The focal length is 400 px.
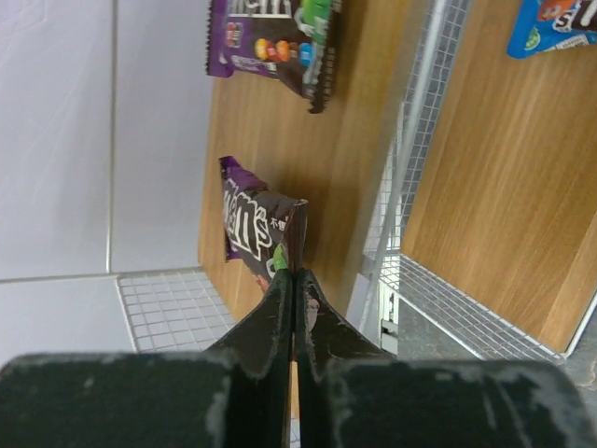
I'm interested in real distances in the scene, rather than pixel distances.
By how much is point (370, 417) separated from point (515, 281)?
1.215 feet

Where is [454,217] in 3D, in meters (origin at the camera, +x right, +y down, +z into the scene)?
(0.155, -0.007, 0.399)

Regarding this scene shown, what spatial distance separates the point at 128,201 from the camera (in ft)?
1.303

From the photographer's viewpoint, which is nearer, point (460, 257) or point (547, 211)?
point (547, 211)

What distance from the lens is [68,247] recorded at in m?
0.372

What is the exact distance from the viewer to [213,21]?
228mm

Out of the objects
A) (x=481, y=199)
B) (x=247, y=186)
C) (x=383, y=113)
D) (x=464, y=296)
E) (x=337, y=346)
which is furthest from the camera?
(x=464, y=296)

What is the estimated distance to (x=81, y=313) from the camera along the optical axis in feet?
1.244

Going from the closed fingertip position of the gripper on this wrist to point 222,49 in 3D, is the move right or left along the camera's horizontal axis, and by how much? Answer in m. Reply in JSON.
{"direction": "left", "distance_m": 0.041}

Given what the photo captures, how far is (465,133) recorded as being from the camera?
0.387 m

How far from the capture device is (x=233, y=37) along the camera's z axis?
199mm

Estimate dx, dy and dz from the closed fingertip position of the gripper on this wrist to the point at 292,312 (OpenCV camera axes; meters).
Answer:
(-0.001, 0.003, -0.049)

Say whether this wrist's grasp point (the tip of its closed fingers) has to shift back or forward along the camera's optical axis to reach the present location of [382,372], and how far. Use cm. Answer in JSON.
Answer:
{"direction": "back", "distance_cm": 11.7}

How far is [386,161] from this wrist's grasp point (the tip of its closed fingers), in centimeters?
5.6

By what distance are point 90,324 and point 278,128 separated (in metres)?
0.293

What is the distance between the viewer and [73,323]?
37.6 cm

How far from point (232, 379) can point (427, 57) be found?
0.462 ft

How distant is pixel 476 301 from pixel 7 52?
471 mm

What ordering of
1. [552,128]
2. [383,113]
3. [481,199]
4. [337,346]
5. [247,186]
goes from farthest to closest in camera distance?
[481,199]
[552,128]
[247,186]
[383,113]
[337,346]

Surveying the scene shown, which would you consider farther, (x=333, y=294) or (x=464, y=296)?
(x=464, y=296)

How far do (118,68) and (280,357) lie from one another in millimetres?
391

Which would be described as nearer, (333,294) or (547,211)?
(333,294)

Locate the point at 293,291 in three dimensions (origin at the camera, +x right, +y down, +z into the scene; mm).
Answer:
(-1, 19, 115)

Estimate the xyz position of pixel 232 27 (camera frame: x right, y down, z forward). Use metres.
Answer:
(-0.032, -0.097, 0.199)

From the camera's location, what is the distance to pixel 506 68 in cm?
34.9

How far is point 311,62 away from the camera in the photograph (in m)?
0.155

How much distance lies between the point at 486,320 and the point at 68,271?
0.396m
